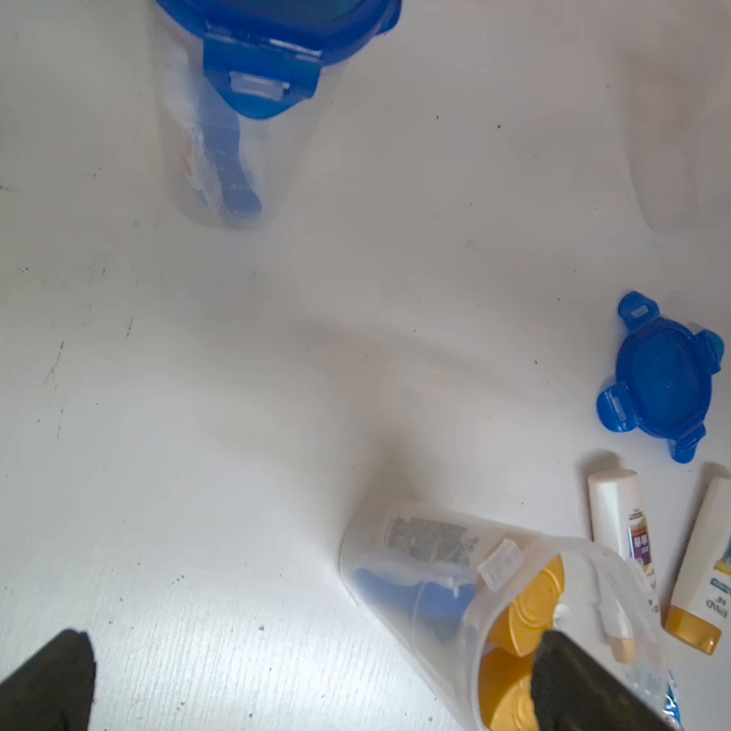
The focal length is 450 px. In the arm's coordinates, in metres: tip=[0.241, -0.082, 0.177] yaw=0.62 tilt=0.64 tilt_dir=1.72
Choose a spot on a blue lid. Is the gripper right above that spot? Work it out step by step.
Blue lid: pixel (669, 360)
Spot straight below the gripper: (218, 525)
Offset right in the picture ≈ 0.332 m
Offset up in the picture ≈ 0.102 m
Picture right, in the arm's axes = (cos(yaw), sin(yaw)) = (cos(0.62), sin(0.62)) = (0.814, 0.581)
Picture up, in the arm's axes = (-sin(yaw), cos(yaw)) = (-0.581, 0.814)
Move = offset right × picture right + offset up × picture up = 0.332 × (0.814, 0.581) + 0.102 × (-0.581, 0.814) = (0.211, 0.276) m
New position = tip + move = (0.241, -0.082) + (0.211, 0.276) = (0.452, 0.194) m
Length of the move = √(0.211² + 0.276²) = 0.347 m
Lined up (within 0.02 m)? 0.347 ≥ 0.02, so no
